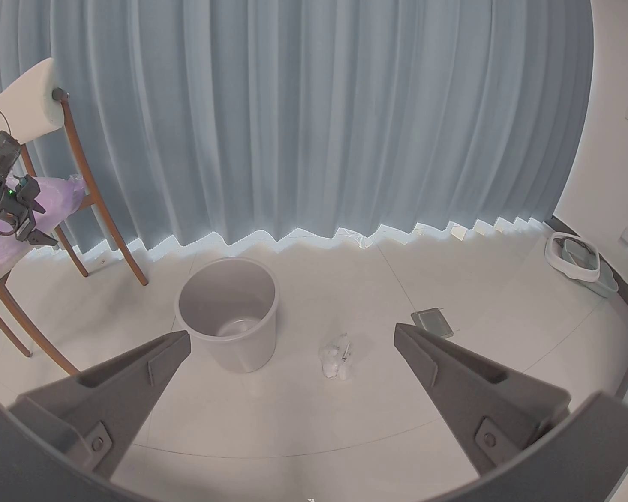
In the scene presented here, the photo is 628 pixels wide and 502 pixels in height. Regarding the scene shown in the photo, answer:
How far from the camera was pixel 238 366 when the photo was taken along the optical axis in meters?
0.499

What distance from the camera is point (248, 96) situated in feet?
1.942

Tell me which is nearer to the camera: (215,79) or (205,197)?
(215,79)

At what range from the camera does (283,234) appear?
940 millimetres

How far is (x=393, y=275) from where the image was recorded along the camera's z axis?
0.816 meters

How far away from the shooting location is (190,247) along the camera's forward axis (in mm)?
888

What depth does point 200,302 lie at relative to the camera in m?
0.513

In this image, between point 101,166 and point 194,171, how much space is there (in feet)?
1.271

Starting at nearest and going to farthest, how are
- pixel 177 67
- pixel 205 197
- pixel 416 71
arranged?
pixel 177 67, pixel 416 71, pixel 205 197

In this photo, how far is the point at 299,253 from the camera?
2.947 feet

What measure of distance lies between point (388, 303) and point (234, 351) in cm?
50.0

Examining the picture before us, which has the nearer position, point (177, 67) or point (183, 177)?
point (177, 67)

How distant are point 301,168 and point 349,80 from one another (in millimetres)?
351

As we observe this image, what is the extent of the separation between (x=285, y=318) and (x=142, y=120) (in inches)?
32.46

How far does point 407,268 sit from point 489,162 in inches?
24.28

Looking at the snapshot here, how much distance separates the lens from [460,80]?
1.909ft

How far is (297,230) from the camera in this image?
39.96 inches

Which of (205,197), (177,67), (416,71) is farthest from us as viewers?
(205,197)

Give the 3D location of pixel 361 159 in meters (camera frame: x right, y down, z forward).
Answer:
(0.177, -0.331, 0.765)

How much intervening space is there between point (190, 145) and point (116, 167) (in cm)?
28.6

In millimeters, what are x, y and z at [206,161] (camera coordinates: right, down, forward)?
(-372, -306, 674)

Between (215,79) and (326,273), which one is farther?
(326,273)

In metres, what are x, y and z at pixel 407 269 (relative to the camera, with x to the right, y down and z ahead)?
(0.361, 0.076, 0.837)
